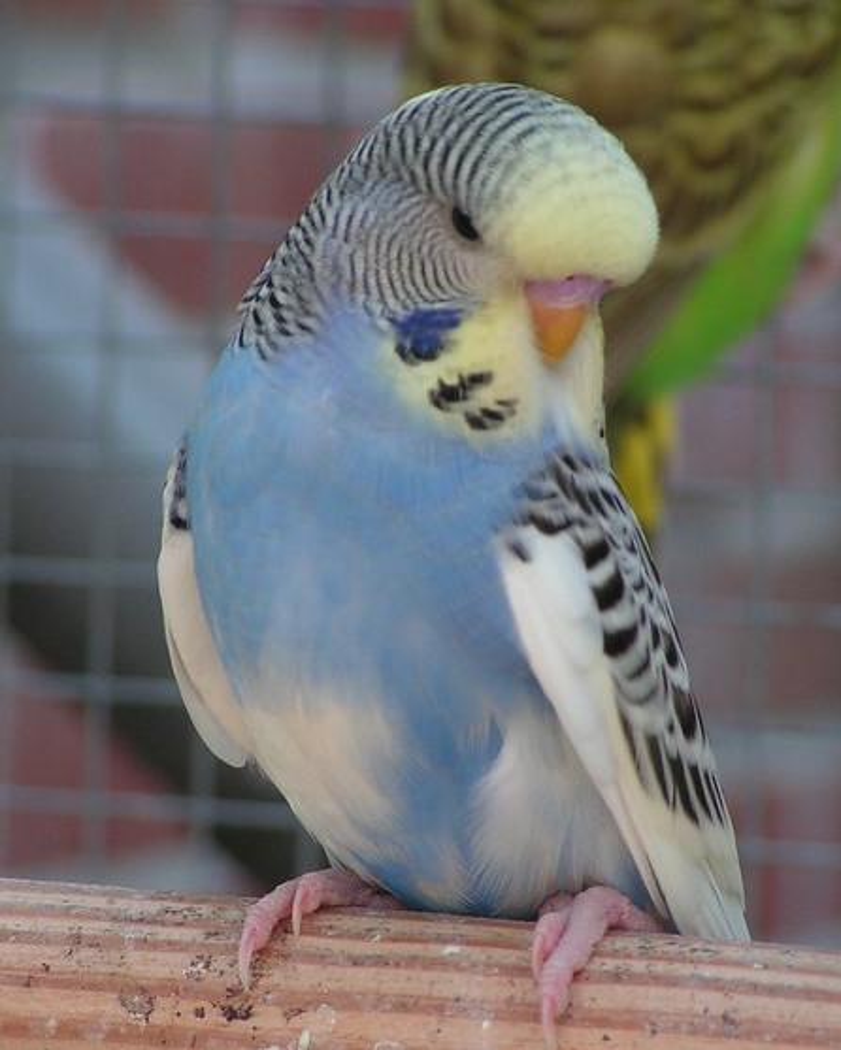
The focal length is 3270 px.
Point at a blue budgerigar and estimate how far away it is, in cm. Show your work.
Position in the image: (445, 545)
Edge pixels: (400, 108), (551, 1028)
Span in the image = √((551 - 400)² + (1028 - 108)²) = 932 px
Physical span ≈ 12.3 cm
Distance = focal length × physical span / span in the image = 3270 × 12.3 / 932 = 43.2 cm
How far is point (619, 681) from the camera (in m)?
0.43
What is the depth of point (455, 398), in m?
0.42
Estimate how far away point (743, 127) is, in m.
0.56
